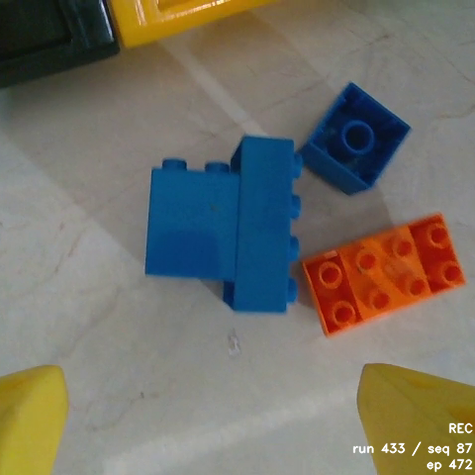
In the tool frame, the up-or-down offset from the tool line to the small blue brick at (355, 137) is 4 cm up.
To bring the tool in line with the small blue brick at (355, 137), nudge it right.
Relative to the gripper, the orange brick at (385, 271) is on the right.
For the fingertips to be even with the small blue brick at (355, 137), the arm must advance 10 cm.
